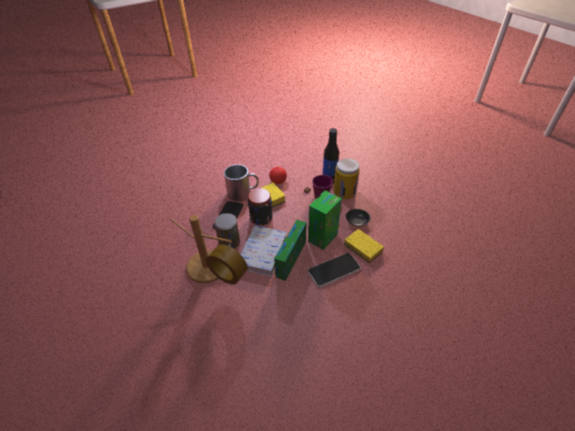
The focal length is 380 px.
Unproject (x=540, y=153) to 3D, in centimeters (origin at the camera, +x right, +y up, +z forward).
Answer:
(109.4, 26.6, 163.9)

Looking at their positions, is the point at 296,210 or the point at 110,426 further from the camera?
the point at 296,210

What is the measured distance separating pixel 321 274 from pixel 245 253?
9.93 inches

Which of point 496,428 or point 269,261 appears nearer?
point 496,428

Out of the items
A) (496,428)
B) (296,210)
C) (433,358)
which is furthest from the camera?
(296,210)

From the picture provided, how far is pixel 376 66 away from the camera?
90.35 inches

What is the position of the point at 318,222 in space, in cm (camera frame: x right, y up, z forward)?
(9.8, -2.1, 120.1)

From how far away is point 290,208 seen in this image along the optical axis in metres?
1.422

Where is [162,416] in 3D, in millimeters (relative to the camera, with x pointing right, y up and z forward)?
(-302, -484, 914)

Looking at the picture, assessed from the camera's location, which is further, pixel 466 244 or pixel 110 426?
pixel 466 244

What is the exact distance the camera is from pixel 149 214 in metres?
1.415

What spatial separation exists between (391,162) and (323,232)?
1.936 feet

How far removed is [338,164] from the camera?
1385 millimetres

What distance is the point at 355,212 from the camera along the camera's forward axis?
1.386 m

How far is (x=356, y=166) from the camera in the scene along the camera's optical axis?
1.376 metres

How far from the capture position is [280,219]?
138.2 centimetres

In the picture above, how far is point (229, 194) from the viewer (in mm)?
1445

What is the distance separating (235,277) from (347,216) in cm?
50.0

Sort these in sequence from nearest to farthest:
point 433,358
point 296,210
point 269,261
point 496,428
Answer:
point 496,428, point 433,358, point 269,261, point 296,210

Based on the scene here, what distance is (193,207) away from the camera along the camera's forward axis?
56.49 inches

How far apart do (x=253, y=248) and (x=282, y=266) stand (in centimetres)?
15.0

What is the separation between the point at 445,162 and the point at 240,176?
864 millimetres

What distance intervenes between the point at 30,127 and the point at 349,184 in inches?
63.04
